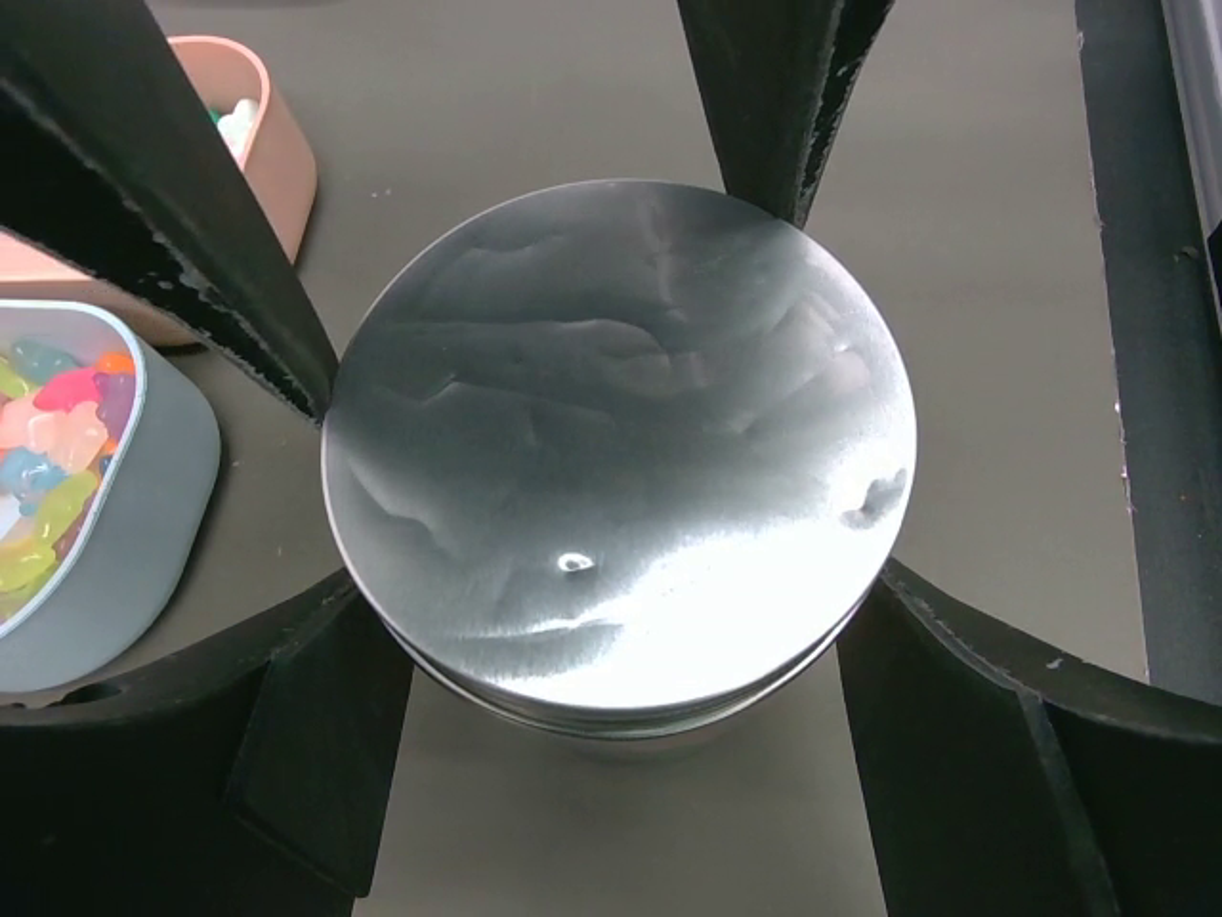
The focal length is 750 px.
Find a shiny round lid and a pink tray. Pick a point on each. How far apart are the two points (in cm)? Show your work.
Shiny round lid: at (621, 428), depth ≈ 10.2 cm
Pink tray: at (226, 71), depth ≈ 25.8 cm
Gap across the image ≈ 19.1 cm
Depth gap = 25.8 - 10.2 = 15.6 cm
Straight-line distance = √(gap across the image² + depth gap²) = √(19.1² + 15.6²) = 24.7 cm
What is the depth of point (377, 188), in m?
0.271
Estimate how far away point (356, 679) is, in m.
0.110
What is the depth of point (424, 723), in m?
0.191
